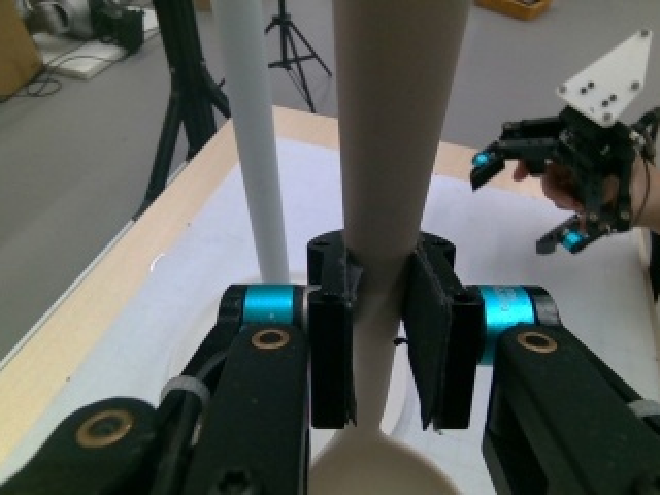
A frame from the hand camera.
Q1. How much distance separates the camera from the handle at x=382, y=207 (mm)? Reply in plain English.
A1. The depth is 84 mm.

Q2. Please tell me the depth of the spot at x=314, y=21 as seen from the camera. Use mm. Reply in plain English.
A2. Its depth is about 2160 mm.

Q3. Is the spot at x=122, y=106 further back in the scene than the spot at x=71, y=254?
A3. yes

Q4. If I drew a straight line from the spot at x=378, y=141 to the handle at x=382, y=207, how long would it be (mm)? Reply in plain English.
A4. About 14 mm apart.

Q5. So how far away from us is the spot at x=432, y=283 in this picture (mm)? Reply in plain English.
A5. About 84 mm from the camera.

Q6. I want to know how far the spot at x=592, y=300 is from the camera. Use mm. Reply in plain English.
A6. 461 mm.

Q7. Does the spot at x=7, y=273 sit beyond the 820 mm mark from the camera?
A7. yes

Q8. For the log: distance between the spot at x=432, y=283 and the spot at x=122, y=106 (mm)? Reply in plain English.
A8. Best guess: 2014 mm.

